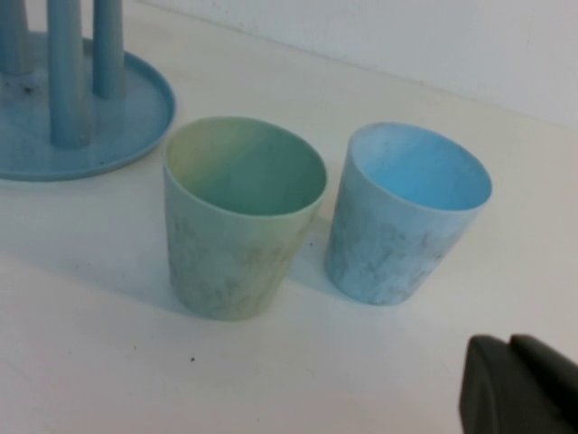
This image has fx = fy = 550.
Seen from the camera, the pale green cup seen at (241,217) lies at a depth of 0.227m.
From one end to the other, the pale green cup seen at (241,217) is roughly 0.106m.
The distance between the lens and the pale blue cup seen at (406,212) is 0.262m.
